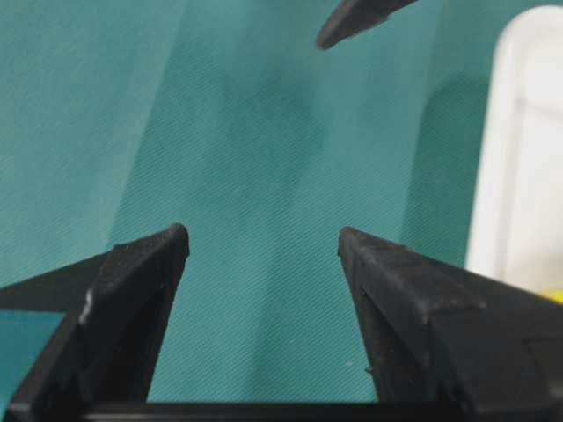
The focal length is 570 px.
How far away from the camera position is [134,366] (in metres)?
0.119

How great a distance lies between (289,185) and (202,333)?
7.1 cm

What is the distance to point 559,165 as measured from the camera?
0.906 ft

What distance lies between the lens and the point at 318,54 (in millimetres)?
256

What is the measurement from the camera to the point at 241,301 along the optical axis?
229mm

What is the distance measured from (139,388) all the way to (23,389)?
0.044 m

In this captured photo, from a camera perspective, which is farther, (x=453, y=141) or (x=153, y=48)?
(x=453, y=141)

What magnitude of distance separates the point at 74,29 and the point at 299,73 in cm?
9.5

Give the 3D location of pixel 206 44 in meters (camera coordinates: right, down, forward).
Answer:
(-0.031, -0.075, 0.244)

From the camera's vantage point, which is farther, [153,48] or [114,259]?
[153,48]

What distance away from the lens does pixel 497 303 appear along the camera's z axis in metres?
0.093

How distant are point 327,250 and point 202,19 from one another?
0.112 metres

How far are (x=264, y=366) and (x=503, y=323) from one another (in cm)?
15.4

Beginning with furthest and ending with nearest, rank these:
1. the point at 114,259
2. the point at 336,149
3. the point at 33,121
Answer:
the point at 336,149, the point at 33,121, the point at 114,259

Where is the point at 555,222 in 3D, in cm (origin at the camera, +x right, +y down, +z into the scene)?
(13.1, 0.2, 27.0)

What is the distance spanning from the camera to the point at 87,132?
0.226m

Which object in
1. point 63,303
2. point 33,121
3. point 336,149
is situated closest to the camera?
point 63,303

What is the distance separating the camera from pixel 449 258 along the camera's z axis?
25.4 cm

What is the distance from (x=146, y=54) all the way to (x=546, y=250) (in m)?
0.200

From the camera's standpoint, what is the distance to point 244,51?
0.812 feet

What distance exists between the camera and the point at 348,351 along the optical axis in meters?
0.237

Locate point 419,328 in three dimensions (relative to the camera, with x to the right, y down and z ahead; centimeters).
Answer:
(2.5, 1.9, 10.0)
